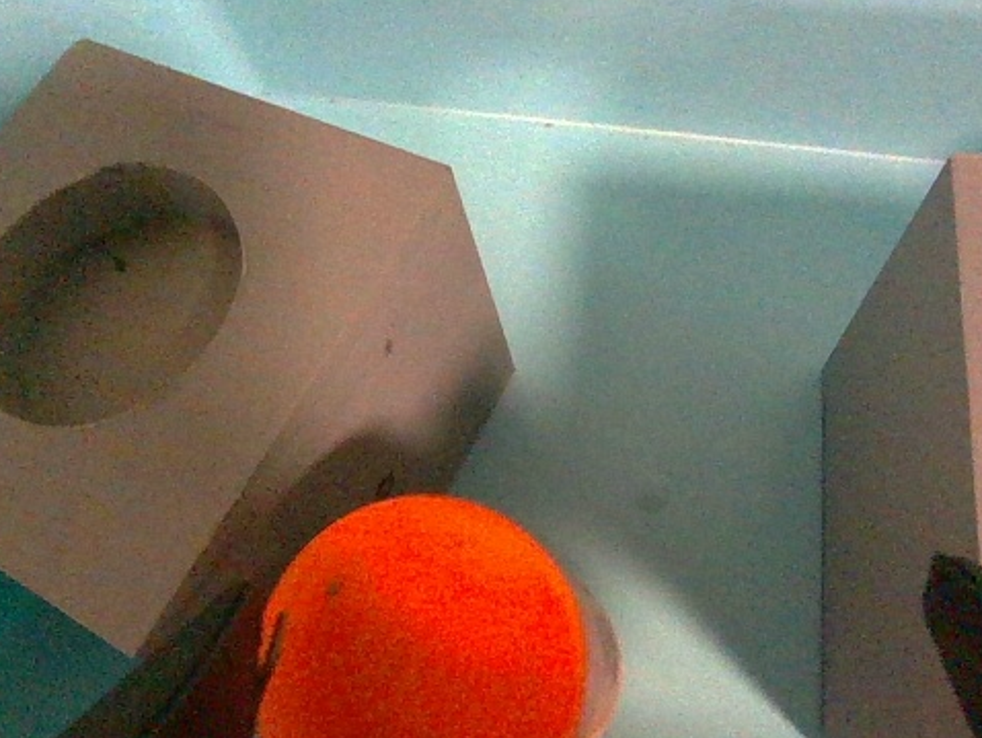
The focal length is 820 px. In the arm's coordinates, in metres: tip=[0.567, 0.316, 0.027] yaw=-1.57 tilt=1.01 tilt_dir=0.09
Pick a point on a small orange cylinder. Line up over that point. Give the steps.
Small orange cylinder: at (430, 667)
Spot straight below the gripper: (565, 612)
Gap right in the picture ≈ -0.018 m
Gap up in the picture ≈ -0.007 m
Picture right, in the arm's axes = (cos(yaw), sin(yaw)) = (cos(-1.57), sin(-1.57)) = (0.001, -1.000)
Picture up, in the arm's axes = (-sin(yaw), cos(yaw)) = (1.000, 0.001)
Move = gap right × picture right + gap up × picture up = -0.018 × (0.001, -1.000) + (-0.007) × (1.000, 0.001) = (-0.007, 0.018) m
Target = tip + move = (0.567, 0.316) + (-0.007, 0.018) = (0.560, 0.334) m
Length of the move = √((-0.007)² + 0.018²) = 0.019 m
Lined up before the move (within 0.02 m)? 0.019 < 0.02, so yes
